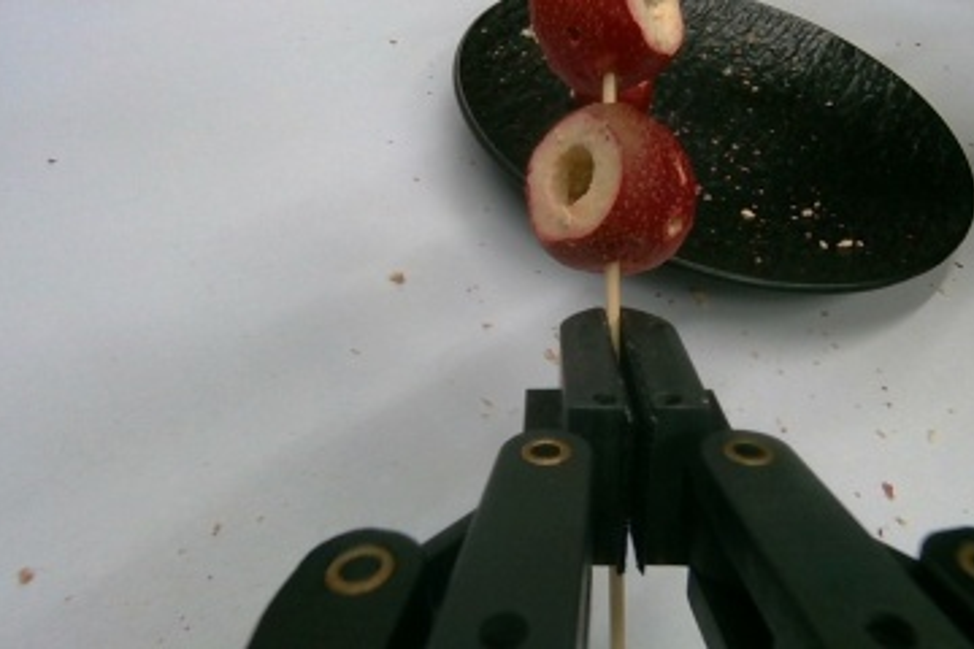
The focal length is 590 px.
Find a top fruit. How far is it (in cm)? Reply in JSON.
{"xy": [604, 36], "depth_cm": 9.6}
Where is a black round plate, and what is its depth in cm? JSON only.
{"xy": [837, 182], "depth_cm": 23.2}
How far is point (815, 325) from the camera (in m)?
0.196
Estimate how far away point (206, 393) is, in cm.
14.8
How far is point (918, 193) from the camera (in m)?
0.224
